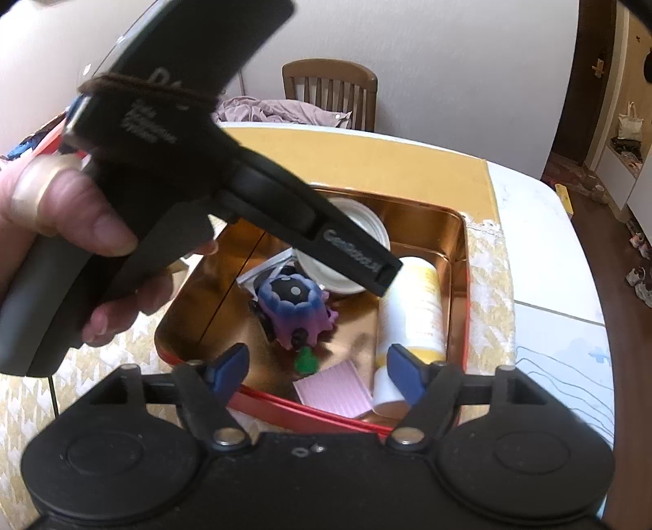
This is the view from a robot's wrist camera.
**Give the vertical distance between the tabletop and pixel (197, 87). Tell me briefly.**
It's 7.5 inches up.

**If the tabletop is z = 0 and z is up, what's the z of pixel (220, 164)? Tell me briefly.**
Its height is 6.4 inches.

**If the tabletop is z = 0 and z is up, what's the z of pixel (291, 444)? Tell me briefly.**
Its height is 5.6 inches.

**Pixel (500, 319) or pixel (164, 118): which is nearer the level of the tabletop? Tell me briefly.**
Pixel (500, 319) is lower.

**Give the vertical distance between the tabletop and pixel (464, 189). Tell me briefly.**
Its height is 0.0 inches.

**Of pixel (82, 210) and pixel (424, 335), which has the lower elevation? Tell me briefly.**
It's pixel (424, 335).

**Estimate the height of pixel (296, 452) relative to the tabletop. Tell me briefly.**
Its height is 5.7 inches.

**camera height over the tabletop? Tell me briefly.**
The camera is at 8.1 inches.

